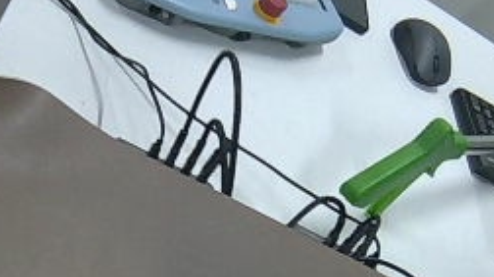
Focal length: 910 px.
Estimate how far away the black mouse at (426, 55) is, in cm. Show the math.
Real size ≈ 9.5 cm
Edges: (408, 19), (440, 83)
Size in pixels = √((440 − 408)² + (83 − 19)²) = 72 px
Distance = focal length × real size / size in pixels = 910 × 9.5 / 72 = 120.1 cm
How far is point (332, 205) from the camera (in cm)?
83.6
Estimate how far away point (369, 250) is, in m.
0.83
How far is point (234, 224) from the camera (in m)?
0.62
